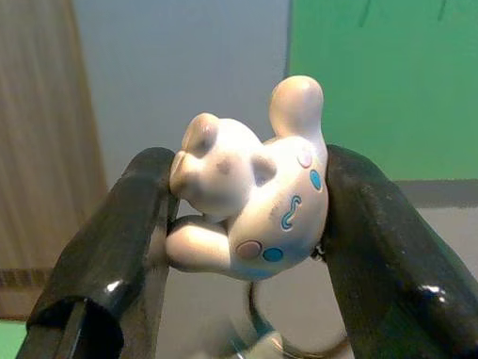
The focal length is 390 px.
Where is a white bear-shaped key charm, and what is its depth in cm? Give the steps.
Location: (255, 188)
Opposite edges: (170, 172), (325, 181)
Size in pixels = sqrt((325 - 170)^2 + (181 - 172)^2) = 155 px
Actual size ≈ 3.3 cm
Depth = focal length * actual size / size in pixels = 390 * 3.3 / 155 = 8.3 cm
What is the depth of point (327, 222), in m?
0.085
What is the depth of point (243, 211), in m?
0.079
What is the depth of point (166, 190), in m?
0.081
